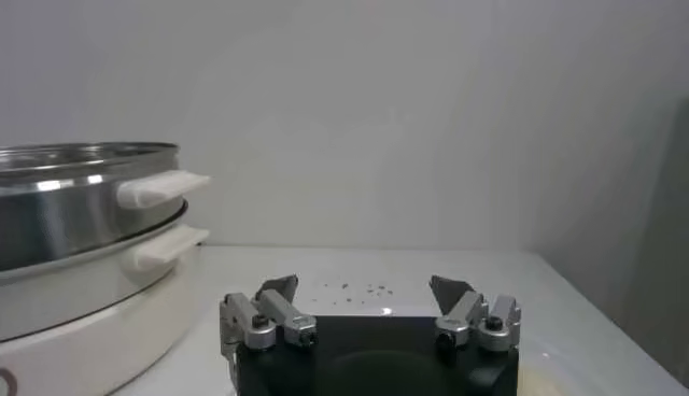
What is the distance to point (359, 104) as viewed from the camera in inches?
24.93

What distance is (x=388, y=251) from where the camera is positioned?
2.182 feet

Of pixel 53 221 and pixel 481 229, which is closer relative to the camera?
pixel 53 221

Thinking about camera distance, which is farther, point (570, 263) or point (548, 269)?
point (570, 263)

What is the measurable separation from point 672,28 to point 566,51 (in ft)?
0.512

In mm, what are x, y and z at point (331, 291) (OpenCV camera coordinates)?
(-25, 129, 518)

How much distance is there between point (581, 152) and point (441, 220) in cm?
26.7

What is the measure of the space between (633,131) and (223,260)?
746mm

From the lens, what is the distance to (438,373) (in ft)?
0.425

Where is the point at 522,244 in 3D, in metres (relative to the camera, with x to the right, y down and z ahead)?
(0.330, 0.081, 0.673)

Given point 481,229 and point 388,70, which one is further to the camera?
point 481,229

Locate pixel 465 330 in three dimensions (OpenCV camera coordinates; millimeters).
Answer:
(49, 54, 150)

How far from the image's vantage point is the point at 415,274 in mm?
561

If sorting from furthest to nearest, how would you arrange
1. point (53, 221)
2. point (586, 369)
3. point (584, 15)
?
1. point (584, 15)
2. point (586, 369)
3. point (53, 221)

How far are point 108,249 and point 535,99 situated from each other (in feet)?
2.106

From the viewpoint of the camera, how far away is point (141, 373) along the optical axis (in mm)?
359

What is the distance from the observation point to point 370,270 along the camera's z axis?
58.2 cm

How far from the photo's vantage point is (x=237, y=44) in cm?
62.9

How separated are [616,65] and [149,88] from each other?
0.819 m

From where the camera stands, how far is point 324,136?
65.3 cm

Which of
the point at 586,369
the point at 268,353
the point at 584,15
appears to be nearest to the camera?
the point at 268,353

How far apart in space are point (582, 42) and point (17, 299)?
2.556 feet

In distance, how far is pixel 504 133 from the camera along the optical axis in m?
0.623
